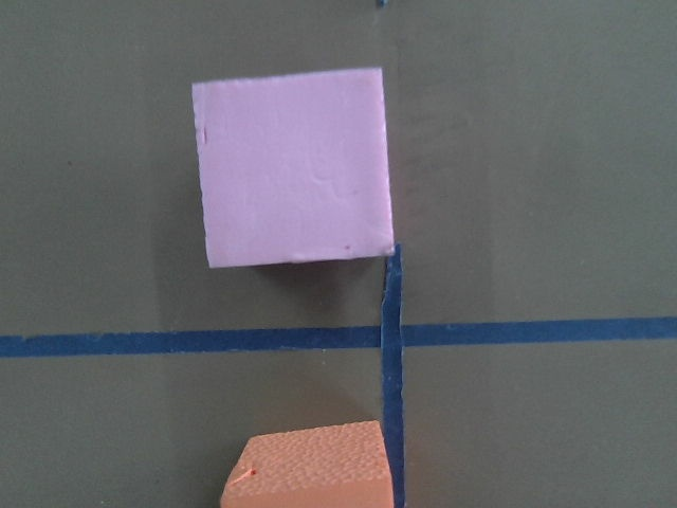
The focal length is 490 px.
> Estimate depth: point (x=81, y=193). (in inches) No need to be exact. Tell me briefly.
Measured from the camera, point (x=81, y=193) is 8 inches away.
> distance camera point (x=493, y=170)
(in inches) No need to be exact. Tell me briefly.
Looking through the camera, point (x=493, y=170) is about 9 inches away.
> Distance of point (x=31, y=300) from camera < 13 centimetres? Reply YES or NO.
NO
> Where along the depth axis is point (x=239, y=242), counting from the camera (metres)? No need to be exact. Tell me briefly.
In camera coordinates, point (x=239, y=242) has a depth of 0.16 metres.
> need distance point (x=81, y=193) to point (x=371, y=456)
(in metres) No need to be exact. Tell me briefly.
Point (x=81, y=193) and point (x=371, y=456) are 0.16 metres apart.
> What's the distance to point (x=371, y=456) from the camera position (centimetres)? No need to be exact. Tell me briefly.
Point (x=371, y=456) sits 18 centimetres from the camera.
